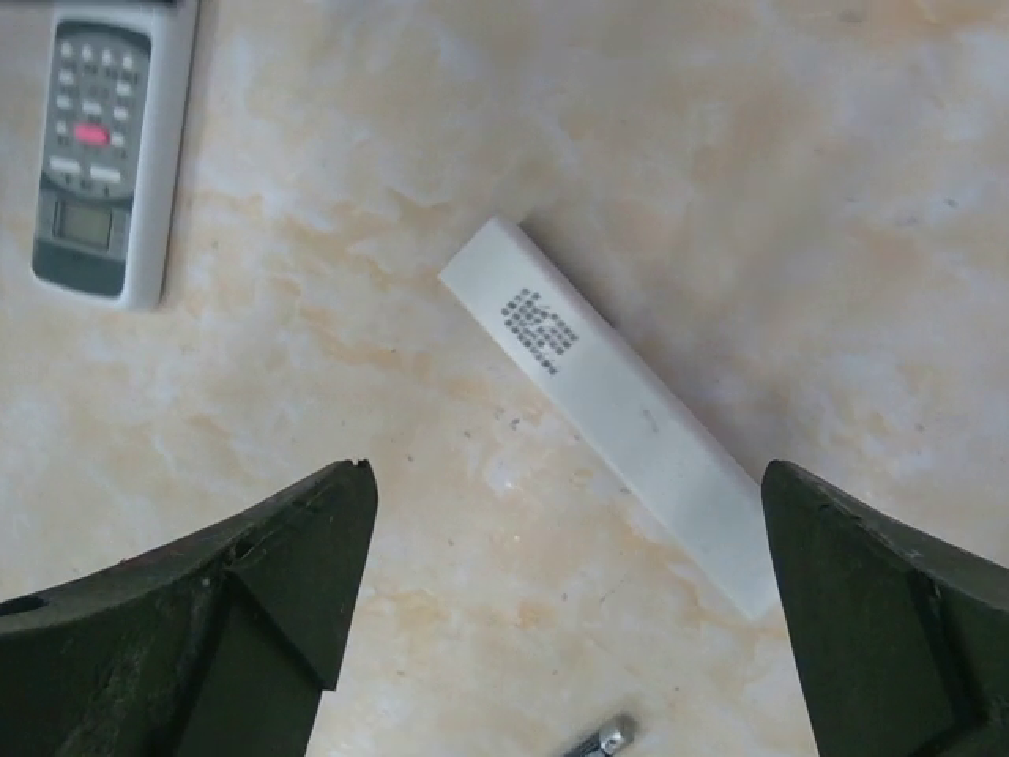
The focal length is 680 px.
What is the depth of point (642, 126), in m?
0.230
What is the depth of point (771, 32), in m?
0.218
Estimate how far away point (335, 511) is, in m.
0.127
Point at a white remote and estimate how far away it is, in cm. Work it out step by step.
Pixel: (122, 46)
Opposite edges: (44, 139), (178, 156)
Span in pixels = √((178 − 44)² + (156 − 139)²) = 135 px
True span ≈ 5.3 cm
Distance = focal length × true span ÷ span in pixels = 680 × 5.3 ÷ 135 = 26.7 cm
